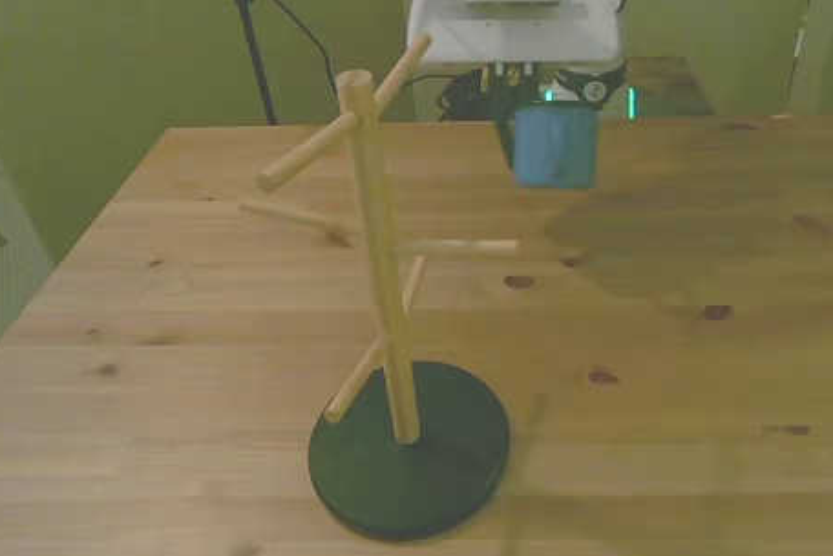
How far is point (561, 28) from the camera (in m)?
0.671
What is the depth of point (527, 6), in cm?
67.6
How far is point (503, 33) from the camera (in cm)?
67.1
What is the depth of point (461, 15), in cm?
67.4
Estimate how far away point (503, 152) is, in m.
0.670
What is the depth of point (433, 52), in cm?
67.3
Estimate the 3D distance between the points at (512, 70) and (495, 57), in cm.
2.0
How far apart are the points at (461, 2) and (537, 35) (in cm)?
7.9
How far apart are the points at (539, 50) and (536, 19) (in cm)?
3.0
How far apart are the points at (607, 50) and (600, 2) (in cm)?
4.5
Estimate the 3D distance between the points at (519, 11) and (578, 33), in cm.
5.9
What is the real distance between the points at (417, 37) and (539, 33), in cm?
11.4
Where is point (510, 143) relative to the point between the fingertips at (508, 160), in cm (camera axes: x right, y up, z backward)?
0.1, 1.5, 1.0
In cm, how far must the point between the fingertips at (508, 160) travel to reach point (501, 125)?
3.4
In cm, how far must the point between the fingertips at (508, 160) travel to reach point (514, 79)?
7.6
